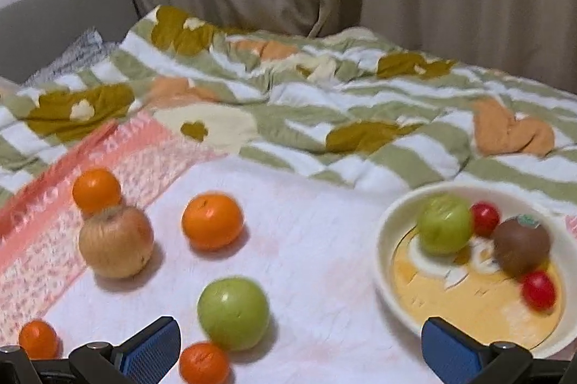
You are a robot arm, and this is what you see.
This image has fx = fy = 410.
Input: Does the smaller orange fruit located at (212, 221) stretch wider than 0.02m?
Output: Yes
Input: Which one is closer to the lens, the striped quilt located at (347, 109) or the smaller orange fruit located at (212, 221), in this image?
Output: The smaller orange fruit
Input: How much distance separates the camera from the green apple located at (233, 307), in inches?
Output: About 10.9in
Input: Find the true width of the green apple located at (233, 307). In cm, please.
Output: About 5.1cm
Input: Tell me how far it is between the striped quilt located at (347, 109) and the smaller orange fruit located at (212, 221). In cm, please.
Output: About 69.4cm
